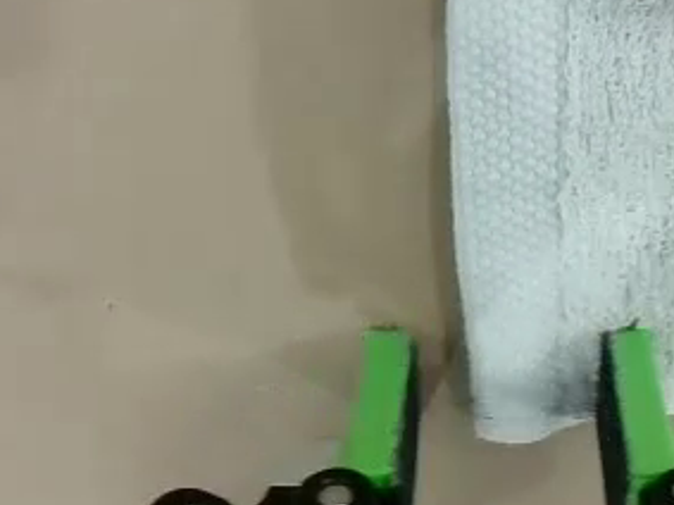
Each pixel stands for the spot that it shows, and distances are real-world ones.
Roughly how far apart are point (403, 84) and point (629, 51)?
36 millimetres

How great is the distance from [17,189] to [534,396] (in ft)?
0.34

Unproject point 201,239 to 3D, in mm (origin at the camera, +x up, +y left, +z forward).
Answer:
(2, 24, 150)

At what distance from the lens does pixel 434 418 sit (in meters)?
0.16

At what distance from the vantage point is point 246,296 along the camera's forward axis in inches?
6.06

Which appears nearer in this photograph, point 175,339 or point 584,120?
point 584,120

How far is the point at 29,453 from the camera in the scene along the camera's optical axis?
180 millimetres

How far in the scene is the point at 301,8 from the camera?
129 mm

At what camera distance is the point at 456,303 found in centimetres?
14.9

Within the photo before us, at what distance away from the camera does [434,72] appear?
0.13 meters

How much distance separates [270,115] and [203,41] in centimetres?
1.6

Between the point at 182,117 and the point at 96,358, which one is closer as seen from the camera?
the point at 182,117

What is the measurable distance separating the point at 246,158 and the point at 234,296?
0.03 metres

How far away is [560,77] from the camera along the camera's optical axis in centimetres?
12.8

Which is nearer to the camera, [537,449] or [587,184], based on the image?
[587,184]

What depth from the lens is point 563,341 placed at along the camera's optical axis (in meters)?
0.15

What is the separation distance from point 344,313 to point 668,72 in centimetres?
6.9

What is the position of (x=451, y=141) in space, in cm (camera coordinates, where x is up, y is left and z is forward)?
(1.8, -1.8, 13.6)

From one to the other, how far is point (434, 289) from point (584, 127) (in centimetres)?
3.8

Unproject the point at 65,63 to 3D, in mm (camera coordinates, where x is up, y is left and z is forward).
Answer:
(31, 46, 138)

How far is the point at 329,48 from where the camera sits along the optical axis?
0.13 m
